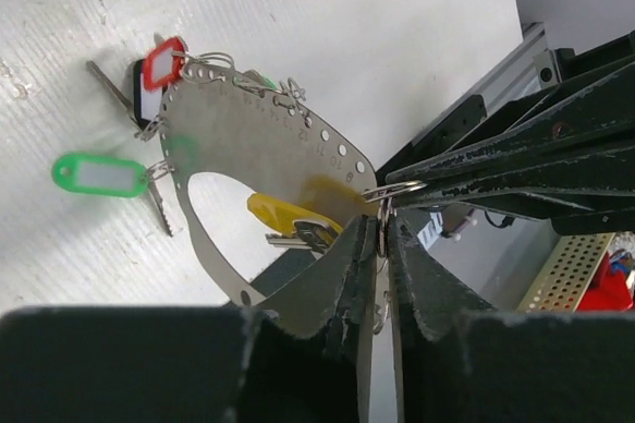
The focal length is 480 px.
Question: On a slide of this picture viewed from its reverse side, which way from the green tag at [86, 172] is the yellow tag at [276, 213], right or left?
Answer: left

Question: In a Ken Burns effect going from the green tag at [86, 172] to the yellow tag at [276, 213], does the view drift right or left?
Answer: right

